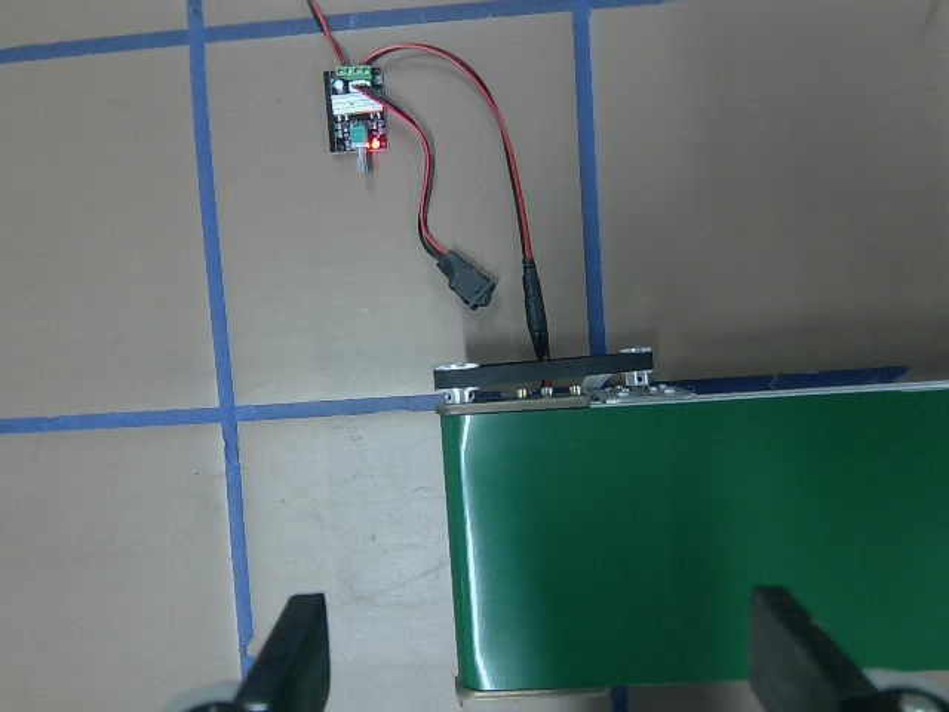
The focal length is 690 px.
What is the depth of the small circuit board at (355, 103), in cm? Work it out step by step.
Physical span ~ 5.0 cm
Endpoints: (352, 67), (359, 151)
Apparent span = sqrt((359 - 352)**2 + (151 - 67)**2) = 84 px
Depth = focal length * physical span / apparent span = 690 * 5.0 / 84 = 41.1 cm
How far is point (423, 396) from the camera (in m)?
0.433
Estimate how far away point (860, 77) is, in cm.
41.0
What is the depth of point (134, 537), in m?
0.448
